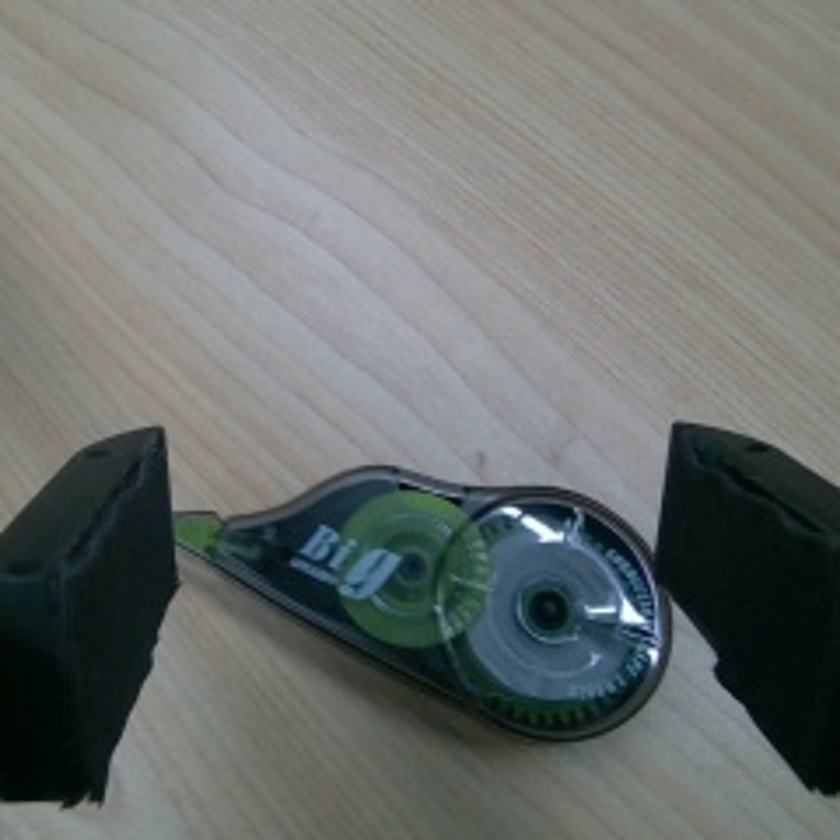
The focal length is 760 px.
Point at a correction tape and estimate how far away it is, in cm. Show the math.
Location: (453, 607)
Opposite edges: (383, 663), (476, 487)
Apparent size = √((476 − 383)² + (663 − 487)²) = 199 px
True size ≈ 3.9 cm
Distance from the camera = focal length × true size / apparent size = 760 × 3.9 / 199 = 14.9 cm
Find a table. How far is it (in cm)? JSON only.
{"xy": [488, 211], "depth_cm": 19.8}
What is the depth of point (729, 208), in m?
0.203
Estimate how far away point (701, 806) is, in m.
0.147
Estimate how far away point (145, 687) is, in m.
0.150
